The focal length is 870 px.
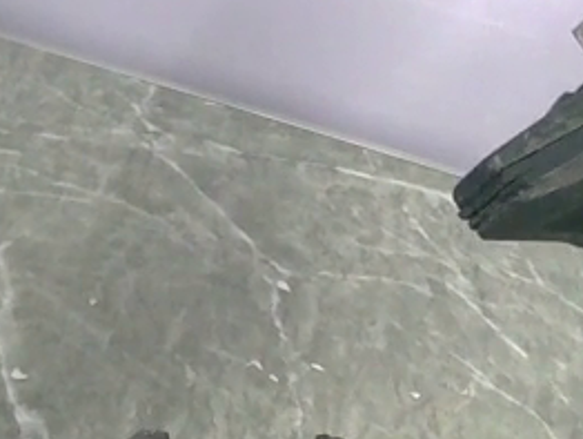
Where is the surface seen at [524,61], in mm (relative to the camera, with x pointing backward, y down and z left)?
(-759, -130, -194)

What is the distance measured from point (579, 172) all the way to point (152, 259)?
0.483 m

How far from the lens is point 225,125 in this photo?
756 millimetres

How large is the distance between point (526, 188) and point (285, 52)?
66.6 cm

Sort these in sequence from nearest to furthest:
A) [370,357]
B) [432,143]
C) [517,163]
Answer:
[517,163] < [370,357] < [432,143]

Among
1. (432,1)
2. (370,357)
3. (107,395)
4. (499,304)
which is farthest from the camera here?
(432,1)

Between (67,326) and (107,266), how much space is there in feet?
0.204

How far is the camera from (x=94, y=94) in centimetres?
75.2

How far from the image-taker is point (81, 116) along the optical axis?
72.4 cm

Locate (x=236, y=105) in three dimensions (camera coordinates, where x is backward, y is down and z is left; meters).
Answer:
(-0.781, -0.096, 0.048)

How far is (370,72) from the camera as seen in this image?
0.797 m

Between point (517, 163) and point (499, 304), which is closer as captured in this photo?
point (517, 163)

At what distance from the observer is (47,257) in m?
0.595

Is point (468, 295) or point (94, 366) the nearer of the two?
point (94, 366)

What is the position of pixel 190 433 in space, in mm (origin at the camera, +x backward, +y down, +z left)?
(-504, 126, 60)

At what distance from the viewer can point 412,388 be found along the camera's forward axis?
1.861 ft

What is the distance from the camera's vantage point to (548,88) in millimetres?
766

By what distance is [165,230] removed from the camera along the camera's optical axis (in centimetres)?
63.9

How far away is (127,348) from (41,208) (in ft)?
0.476

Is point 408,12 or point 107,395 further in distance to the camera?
point 408,12

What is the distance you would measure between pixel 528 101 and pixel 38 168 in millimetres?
415

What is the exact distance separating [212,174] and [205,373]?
0.205 meters

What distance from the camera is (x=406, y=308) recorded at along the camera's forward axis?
62.6 centimetres
